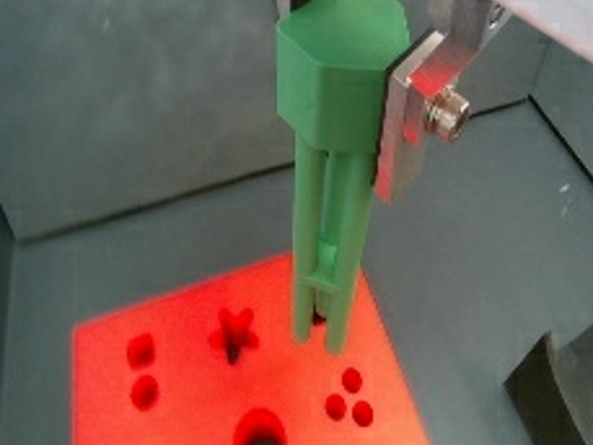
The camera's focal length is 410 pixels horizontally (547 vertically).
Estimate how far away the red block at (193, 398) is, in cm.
29.4
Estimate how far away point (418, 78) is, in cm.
11.1
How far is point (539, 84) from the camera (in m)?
0.565
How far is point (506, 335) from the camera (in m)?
0.394
